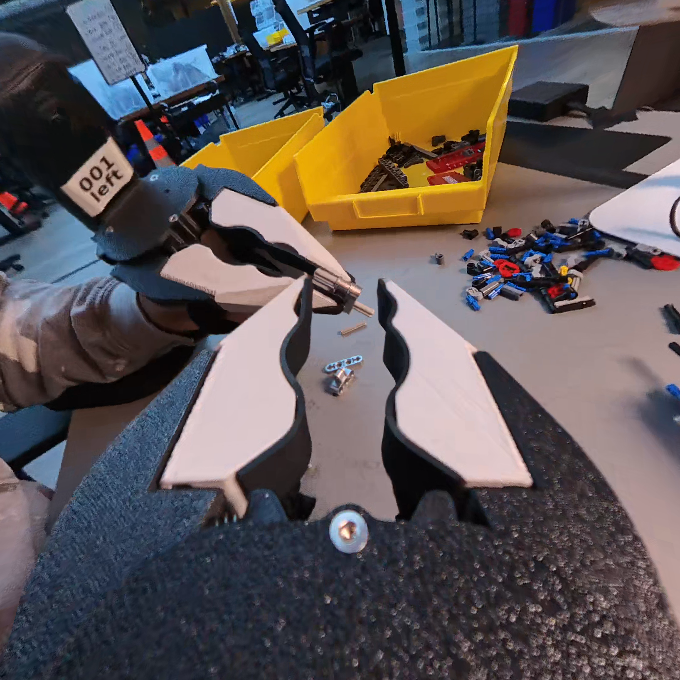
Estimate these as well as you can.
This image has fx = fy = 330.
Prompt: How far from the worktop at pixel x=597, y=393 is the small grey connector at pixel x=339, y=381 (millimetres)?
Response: 165 mm.

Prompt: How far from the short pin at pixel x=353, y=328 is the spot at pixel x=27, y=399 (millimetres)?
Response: 314 mm.

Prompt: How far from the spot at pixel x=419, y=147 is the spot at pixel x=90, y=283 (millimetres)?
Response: 506 mm.

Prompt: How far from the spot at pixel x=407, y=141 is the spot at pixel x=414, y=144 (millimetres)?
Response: 13 mm.

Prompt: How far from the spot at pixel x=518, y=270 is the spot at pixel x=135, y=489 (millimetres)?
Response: 303 mm.

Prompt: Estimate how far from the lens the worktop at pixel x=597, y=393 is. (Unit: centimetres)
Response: 19.9 cm.

